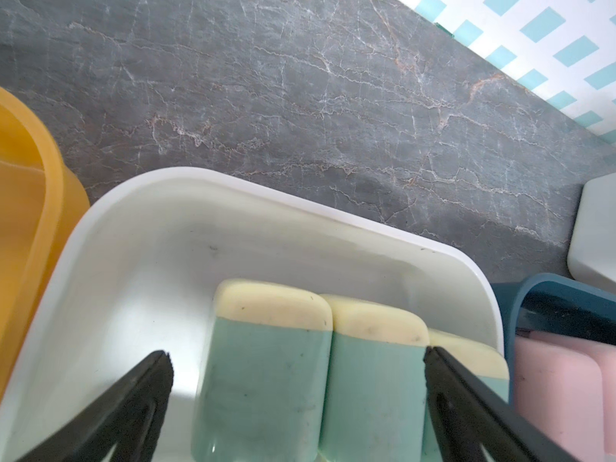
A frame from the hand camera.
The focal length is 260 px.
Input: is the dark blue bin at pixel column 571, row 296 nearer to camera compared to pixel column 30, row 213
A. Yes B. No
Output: B
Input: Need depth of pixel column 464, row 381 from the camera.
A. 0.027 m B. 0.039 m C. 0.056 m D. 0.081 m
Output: D
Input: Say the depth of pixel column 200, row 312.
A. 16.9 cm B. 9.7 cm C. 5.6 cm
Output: A
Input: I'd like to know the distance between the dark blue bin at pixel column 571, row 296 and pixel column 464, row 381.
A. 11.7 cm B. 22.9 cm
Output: B
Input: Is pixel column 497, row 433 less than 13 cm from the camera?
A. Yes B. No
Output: A
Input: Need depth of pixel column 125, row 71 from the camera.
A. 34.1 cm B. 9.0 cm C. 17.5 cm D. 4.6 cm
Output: C
